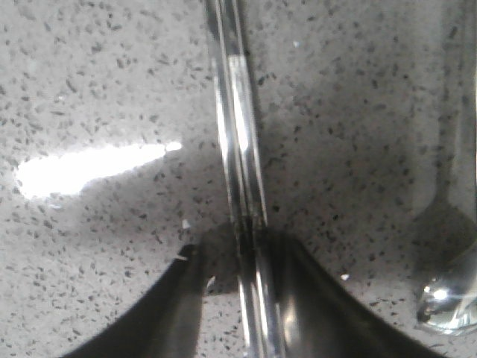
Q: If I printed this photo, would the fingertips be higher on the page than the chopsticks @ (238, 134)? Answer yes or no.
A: no
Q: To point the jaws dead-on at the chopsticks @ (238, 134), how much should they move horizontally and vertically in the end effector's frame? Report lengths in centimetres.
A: left 0.2 cm and up 4.1 cm
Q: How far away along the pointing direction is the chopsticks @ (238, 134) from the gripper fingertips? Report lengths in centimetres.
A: 1.4 cm
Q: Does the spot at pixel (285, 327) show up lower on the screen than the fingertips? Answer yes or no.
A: yes
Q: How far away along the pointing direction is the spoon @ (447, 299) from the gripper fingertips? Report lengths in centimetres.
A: 1.2 cm
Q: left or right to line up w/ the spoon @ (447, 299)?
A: right
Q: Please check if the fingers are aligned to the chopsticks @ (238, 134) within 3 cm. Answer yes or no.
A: no
